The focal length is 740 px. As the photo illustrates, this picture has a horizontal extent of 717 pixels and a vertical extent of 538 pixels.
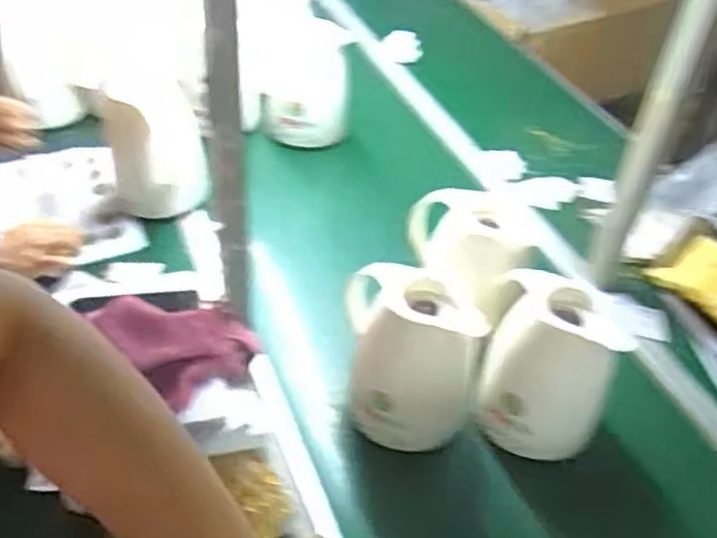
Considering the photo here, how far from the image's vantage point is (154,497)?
365 mm

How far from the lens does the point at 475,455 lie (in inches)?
34.31

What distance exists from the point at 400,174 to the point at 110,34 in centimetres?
65.9

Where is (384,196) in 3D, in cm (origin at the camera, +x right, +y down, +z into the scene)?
(4.6, -13.0, 135.8)

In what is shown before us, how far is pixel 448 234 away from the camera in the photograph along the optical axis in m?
0.975

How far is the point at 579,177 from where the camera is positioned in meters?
1.388

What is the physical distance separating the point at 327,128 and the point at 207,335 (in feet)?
2.218

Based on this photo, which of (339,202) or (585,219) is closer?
(585,219)

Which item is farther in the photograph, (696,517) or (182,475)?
(696,517)

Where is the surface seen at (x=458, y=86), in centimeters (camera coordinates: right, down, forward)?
(22.5, -41.0, 170.5)

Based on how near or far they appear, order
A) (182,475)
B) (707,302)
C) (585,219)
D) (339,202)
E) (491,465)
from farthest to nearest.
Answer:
(339,202) → (585,219) → (707,302) → (491,465) → (182,475)

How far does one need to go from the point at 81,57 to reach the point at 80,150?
0.210m

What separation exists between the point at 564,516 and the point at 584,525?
27mm

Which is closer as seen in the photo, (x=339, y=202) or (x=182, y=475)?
(x=182, y=475)

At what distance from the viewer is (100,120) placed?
4.575 feet

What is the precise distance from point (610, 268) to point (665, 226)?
0.105 metres

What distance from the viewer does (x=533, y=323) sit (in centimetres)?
84.0

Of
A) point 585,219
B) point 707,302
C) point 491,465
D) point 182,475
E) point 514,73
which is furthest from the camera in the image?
point 514,73

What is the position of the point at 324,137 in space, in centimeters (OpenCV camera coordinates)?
(-6.5, -24.0, 137.3)

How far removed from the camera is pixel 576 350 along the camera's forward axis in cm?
80.5

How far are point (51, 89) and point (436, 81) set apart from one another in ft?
2.719

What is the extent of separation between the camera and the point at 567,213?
1.288 meters

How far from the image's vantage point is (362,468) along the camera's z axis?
0.897m
